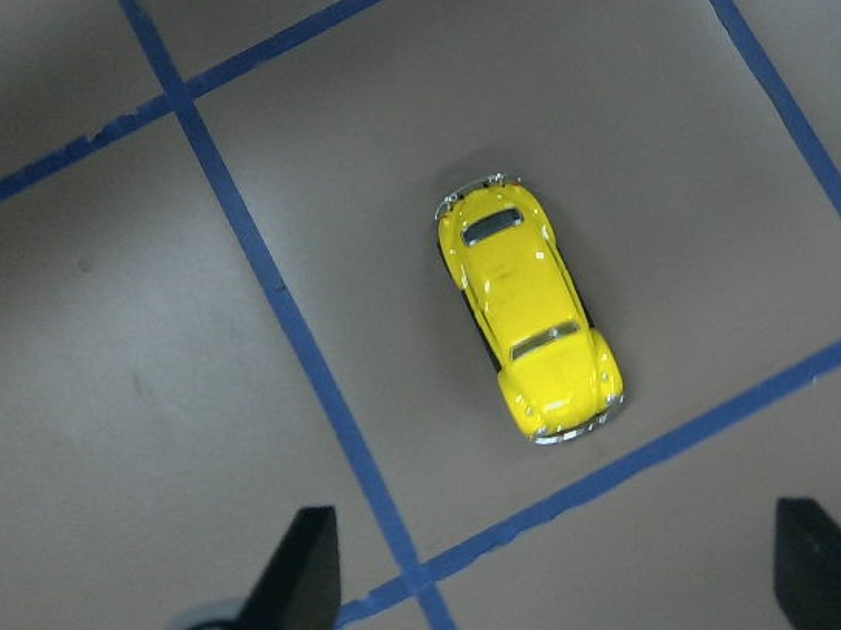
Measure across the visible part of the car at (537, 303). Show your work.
Physical size ≈ 4.2 cm
Endpoints: (478, 329), (575, 287)
Size in the image = √((575 - 478)² + (329 - 287)²) = 106 px
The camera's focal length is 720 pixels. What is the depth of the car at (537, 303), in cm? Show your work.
Distance = focal length · physical size / size in the image = 720 · 4.2 / 106 = 28.5 cm
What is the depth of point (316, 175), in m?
0.33
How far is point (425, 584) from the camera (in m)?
0.31
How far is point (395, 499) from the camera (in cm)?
31.2
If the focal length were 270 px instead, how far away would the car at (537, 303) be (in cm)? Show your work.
Distance = focal length · physical size / size in the image = 270 · 4.2 / 106 = 10.7 cm
